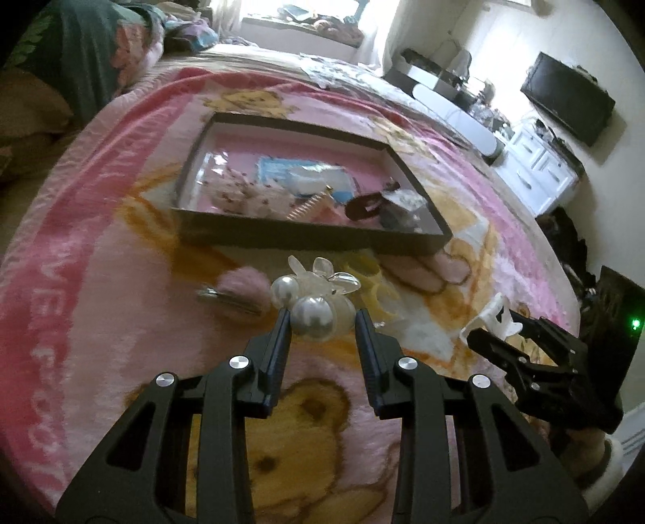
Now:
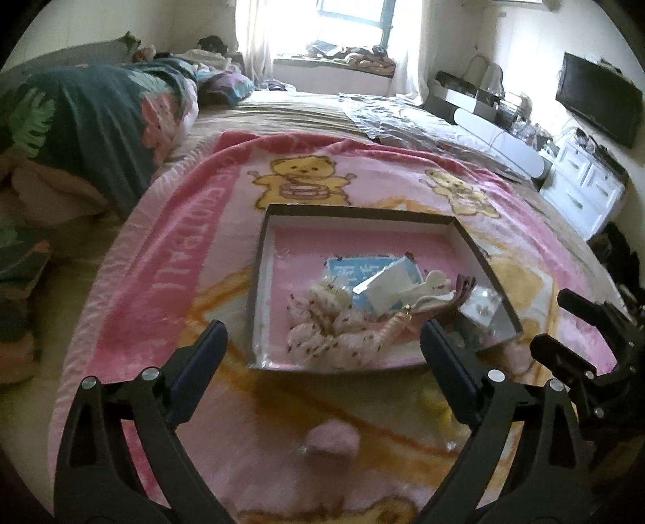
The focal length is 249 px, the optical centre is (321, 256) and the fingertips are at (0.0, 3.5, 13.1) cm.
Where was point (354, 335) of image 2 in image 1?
[273, 198]
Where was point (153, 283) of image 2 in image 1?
[100, 174]
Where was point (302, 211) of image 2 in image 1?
[243, 120]
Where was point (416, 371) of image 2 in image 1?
[333, 237]
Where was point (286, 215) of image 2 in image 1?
[229, 123]
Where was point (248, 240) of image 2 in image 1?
[191, 141]
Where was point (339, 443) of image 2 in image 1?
[247, 284]
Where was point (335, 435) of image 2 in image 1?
[244, 276]
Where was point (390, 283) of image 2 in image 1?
[316, 173]
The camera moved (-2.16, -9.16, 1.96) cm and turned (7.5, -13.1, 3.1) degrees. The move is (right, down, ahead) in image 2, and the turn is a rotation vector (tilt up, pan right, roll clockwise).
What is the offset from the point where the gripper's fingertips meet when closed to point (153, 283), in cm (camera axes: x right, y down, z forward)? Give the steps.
Match in image 1: (100, 174)
Lens distortion: too large to triangulate
Depth ~ 25.6 cm
Right of the camera ~ -20.8 cm
Down from the camera ~ 3.3 cm
Offset = (right, down, depth) - fingertips = (-20.8, 3.3, 25.6) - (0.0, 3.5, 13.1) = (-20.8, -0.2, 12.5) cm
Would the fingertips close on that exact spot? no
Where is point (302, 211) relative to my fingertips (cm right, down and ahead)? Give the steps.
Match in image 1: (243, 120)
Lens distortion: too large to triangulate
Depth ~ 34.2 cm
Right of the camera = (x - centre x) * depth / focal length = (302 - 321) * 34.2 / 249 = -2.6 cm
Down from the camera = (y - centre y) * depth / focal length = (211 - 256) * 34.2 / 249 = -6.2 cm
Offset = (right, down, depth) - fingertips = (-2.6, -6.2, 34.2) - (0.0, 3.5, 13.1) = (-2.6, -9.7, 21.1) cm
Would the fingertips close on that exact spot? no
